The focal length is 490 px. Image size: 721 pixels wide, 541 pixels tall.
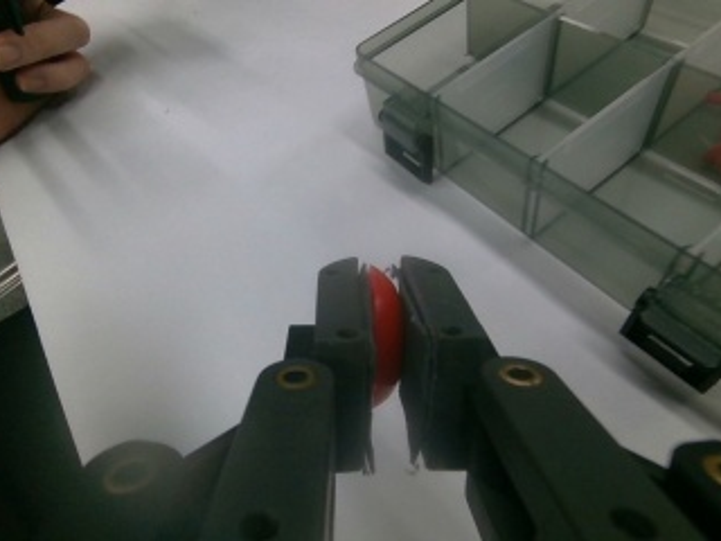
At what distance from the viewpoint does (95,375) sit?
191 millimetres

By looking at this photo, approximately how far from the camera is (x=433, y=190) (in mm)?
208

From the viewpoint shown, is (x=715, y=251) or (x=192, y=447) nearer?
(x=715, y=251)

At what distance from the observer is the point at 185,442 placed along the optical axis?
16.8 cm

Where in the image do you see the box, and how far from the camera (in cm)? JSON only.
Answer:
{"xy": [580, 136], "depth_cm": 15.7}

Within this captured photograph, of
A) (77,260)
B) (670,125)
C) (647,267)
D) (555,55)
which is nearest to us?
(647,267)

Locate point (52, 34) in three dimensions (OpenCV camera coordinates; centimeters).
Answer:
(-17.8, -13.7, 27.3)

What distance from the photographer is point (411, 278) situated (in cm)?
9.8

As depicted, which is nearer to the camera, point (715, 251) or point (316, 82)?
point (715, 251)

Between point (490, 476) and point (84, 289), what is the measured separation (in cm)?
20.8

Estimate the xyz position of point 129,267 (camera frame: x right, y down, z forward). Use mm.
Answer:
(-106, -2, 219)

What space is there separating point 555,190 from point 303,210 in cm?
10.7

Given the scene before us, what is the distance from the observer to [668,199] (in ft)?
0.605

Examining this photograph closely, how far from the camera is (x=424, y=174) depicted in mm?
201

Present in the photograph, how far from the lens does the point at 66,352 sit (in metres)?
0.200

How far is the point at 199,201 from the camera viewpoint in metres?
0.233

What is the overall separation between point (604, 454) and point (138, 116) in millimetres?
300

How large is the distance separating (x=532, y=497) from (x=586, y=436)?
0.42 inches
